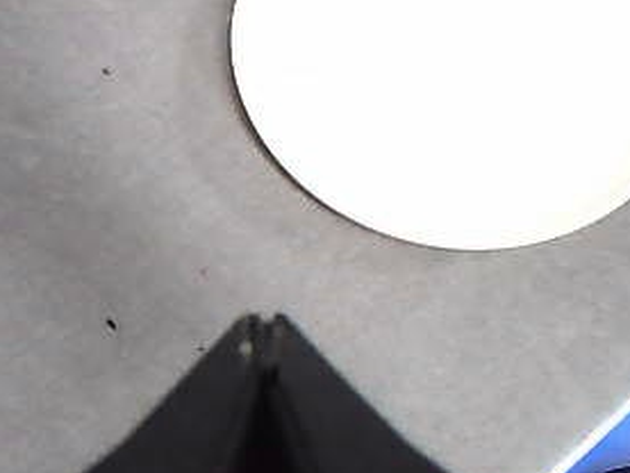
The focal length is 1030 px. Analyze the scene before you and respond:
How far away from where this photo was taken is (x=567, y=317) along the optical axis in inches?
16.96

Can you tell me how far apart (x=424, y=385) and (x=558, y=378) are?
53mm

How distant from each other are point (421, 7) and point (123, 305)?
19.6cm

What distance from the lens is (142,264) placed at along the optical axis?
1.439ft

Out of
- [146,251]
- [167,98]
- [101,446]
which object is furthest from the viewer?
[167,98]

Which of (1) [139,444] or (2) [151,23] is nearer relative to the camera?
(1) [139,444]

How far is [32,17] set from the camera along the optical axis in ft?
1.593

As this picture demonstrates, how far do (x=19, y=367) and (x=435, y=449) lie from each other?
0.169 meters

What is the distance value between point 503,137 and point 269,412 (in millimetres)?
361

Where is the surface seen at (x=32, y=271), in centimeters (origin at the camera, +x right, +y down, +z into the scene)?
(-12.0, 1.5, 43.7)

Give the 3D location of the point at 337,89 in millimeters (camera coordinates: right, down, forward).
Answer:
(10, -67, 465)

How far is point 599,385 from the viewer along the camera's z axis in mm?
421

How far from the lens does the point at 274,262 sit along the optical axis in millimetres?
439

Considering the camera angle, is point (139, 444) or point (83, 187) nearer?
point (139, 444)

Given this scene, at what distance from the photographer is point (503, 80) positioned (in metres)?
0.467

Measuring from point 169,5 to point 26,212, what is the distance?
0.123m

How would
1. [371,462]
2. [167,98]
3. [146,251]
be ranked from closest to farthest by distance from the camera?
[371,462], [146,251], [167,98]

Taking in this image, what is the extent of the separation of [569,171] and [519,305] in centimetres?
6.4

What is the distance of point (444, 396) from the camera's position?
41.9 centimetres

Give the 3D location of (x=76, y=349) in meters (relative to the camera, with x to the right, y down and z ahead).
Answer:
(-0.098, 0.046, 0.424)

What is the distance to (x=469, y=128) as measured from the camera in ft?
1.503

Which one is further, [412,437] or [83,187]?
[83,187]

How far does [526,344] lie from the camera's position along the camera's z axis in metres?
0.427
